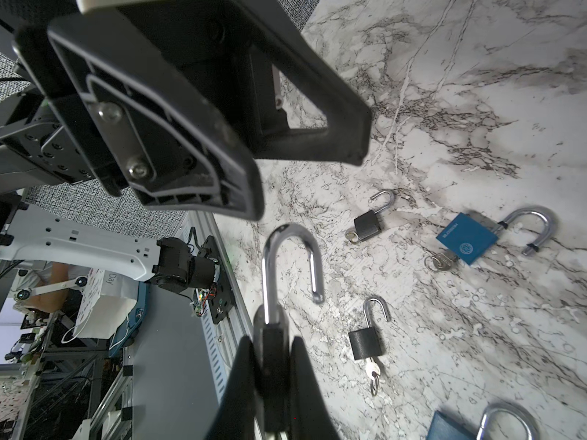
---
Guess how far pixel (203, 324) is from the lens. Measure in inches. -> 21.1 inches.
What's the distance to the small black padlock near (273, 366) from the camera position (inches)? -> 3.0 inches.
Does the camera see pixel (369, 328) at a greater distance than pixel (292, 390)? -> Yes.
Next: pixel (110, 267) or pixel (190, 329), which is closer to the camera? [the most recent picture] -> Pixel (110, 267).
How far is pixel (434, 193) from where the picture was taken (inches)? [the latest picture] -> 11.6 inches.
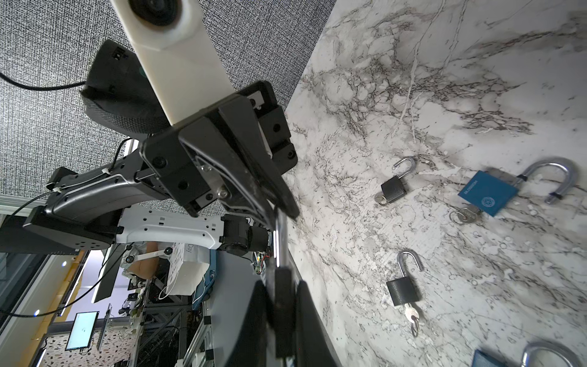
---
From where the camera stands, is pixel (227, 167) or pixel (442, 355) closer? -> Pixel (227, 167).
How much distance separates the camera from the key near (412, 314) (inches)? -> 10.3 inches.
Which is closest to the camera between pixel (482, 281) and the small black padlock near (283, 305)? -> The small black padlock near (283, 305).
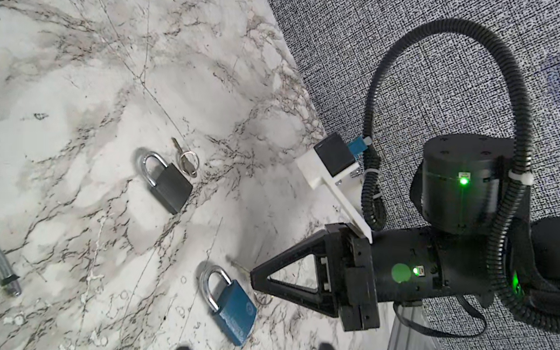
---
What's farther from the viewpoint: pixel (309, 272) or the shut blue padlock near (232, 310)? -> Pixel (309, 272).
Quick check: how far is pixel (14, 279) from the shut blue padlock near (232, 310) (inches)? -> 6.5 inches.
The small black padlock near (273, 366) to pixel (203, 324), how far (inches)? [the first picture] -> 20.8 inches.
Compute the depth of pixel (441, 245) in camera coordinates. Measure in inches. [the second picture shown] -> 10.1 inches.
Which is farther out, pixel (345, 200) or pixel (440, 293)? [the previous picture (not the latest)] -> Pixel (345, 200).
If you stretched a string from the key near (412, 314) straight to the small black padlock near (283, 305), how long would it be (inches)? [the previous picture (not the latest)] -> 10.8 inches.
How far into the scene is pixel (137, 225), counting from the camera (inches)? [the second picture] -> 15.2 inches.
